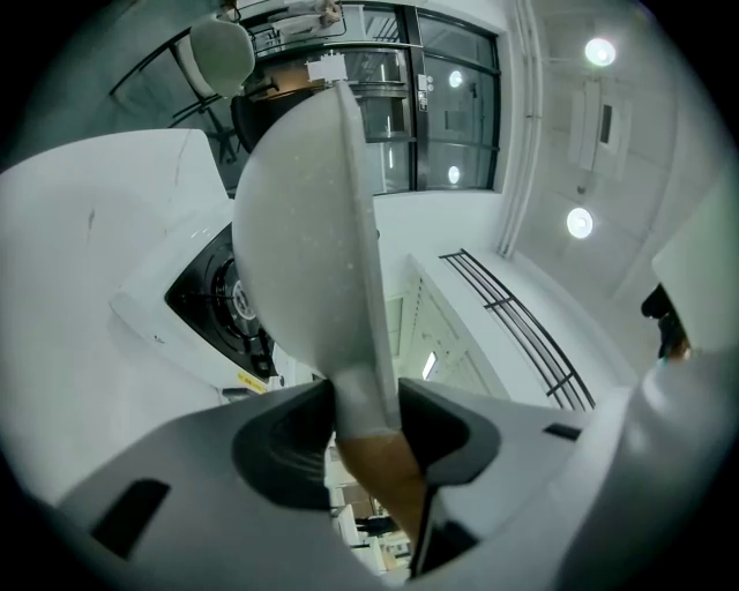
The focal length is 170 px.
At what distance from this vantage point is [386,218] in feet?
9.134

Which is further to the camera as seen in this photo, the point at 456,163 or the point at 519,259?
the point at 519,259

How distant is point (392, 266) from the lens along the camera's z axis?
3394mm

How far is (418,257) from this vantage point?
10.331 feet

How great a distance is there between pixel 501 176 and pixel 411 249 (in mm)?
2457

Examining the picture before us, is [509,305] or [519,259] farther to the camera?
[519,259]

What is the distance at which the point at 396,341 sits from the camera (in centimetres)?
535.5

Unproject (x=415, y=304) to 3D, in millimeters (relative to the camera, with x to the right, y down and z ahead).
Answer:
(1172, 245, 4208)

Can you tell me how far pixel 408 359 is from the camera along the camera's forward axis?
5776 mm

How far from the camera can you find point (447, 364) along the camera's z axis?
8.624 feet

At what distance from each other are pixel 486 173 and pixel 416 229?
202.5 cm

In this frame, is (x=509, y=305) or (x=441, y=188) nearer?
(x=509, y=305)

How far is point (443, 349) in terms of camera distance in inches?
121.07

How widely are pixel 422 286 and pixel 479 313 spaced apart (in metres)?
1.616

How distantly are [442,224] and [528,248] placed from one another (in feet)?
6.498

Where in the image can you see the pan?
[307, 219]

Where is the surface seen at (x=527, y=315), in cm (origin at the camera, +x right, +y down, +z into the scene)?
(244.7, 33.0, 211.4)

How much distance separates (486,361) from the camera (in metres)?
1.671
